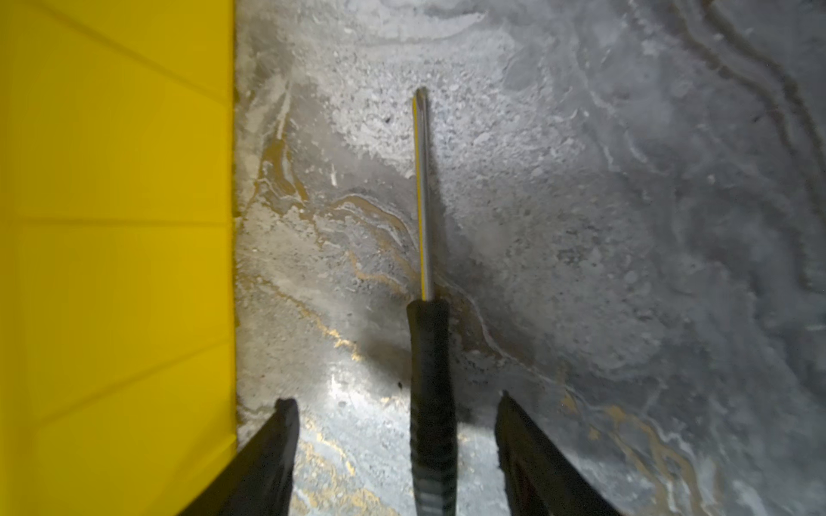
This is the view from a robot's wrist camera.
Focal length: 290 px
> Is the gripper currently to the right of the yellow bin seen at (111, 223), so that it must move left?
yes
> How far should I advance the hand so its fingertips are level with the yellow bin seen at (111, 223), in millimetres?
The remaining forward travel before the fingers are even with the yellow bin seen at (111, 223) is 14 millimetres.
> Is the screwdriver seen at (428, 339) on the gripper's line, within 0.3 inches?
no
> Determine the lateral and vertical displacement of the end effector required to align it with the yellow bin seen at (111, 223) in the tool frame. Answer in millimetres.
The sideways and vertical offset from the gripper's axis to the yellow bin seen at (111, 223) is 85 millimetres left and 59 millimetres up.
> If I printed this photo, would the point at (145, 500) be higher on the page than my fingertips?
No.
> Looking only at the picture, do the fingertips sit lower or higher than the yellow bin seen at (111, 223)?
In the picture, the fingertips appear lower than the yellow bin seen at (111, 223).
